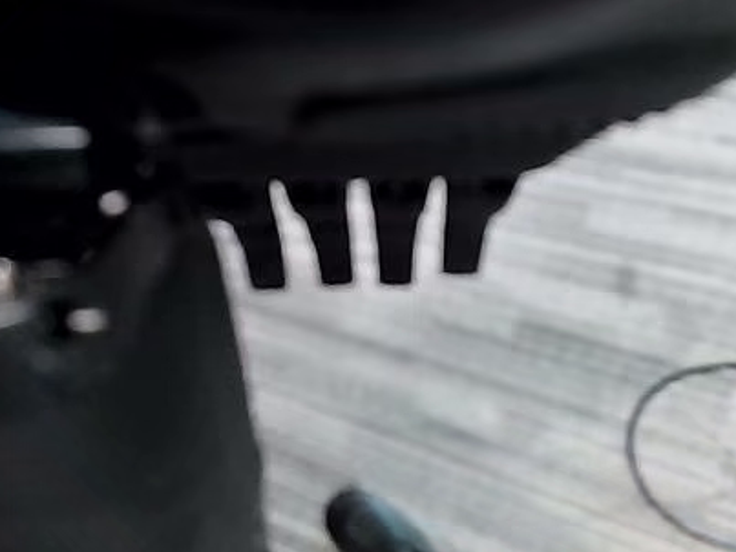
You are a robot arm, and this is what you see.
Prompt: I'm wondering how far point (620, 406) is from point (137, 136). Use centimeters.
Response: 54.6 centimeters.

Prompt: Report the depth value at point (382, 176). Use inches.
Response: 2.8 inches.

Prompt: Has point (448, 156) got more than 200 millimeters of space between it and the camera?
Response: No.

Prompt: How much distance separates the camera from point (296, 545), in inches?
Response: 21.9 inches.

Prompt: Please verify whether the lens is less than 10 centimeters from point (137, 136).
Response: Yes.

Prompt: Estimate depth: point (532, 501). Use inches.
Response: 20.1 inches.

